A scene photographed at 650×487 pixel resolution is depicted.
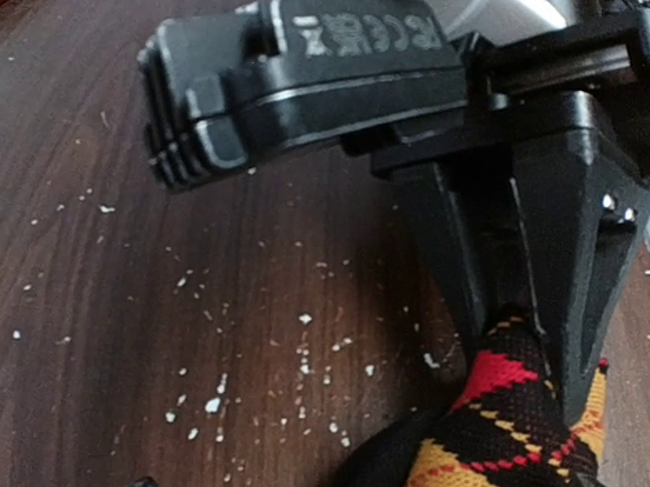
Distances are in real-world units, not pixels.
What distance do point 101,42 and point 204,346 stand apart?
0.23m

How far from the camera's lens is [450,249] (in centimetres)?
12.5

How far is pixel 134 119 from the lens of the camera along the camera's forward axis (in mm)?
222

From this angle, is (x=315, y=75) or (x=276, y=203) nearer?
(x=315, y=75)

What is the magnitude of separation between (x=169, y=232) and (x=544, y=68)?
0.15 m

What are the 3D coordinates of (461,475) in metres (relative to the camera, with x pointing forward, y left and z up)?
(0.093, -0.031, -0.053)

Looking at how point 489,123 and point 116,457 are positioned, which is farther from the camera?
point 116,457

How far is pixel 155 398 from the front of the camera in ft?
0.48

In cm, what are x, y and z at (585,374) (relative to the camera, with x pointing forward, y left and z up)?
(11.2, -7.3, -3.6)

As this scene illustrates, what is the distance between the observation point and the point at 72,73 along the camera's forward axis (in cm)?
25.1

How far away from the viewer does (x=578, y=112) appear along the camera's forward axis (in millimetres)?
88

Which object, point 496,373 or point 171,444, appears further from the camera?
point 171,444

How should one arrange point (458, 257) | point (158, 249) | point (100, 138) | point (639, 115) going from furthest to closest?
point (100, 138) > point (158, 249) > point (458, 257) > point (639, 115)

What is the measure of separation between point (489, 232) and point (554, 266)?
4.2 cm

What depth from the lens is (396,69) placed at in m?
0.07

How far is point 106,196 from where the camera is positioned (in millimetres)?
195

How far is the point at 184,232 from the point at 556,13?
15.3cm

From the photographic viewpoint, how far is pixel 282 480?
13.2cm

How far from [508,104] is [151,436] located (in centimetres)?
14.8

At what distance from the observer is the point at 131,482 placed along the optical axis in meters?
0.13

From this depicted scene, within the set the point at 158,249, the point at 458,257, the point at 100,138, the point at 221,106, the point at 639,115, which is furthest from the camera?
the point at 100,138

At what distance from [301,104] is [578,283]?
0.261 ft

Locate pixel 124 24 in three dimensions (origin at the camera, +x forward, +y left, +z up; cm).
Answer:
(28.1, 14.1, 15.3)
